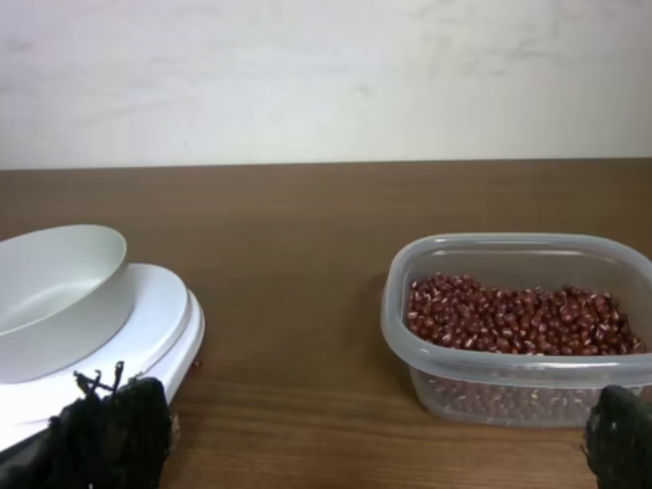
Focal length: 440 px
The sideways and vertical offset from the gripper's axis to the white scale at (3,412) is 21.7 cm to the left and 11.9 cm down.
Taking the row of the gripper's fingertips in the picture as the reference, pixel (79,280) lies above it.
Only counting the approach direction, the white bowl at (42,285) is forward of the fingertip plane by 20.7 cm.
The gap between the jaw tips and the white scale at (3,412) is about 27.2 cm.
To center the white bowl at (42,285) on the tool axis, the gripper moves 25.5 cm to the left and 9.2 cm down.
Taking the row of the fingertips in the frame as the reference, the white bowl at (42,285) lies above it.
